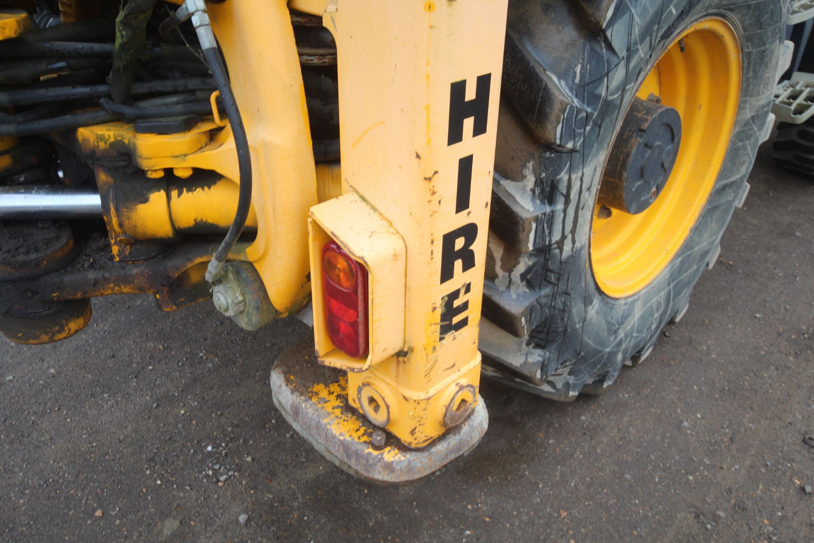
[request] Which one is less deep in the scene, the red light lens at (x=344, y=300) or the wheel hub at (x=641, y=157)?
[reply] the red light lens
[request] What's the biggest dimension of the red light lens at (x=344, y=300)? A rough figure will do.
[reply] 0.2 m
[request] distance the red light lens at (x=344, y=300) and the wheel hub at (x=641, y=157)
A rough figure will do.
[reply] 0.8 m
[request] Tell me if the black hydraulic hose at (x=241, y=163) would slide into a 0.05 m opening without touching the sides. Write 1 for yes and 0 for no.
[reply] 1
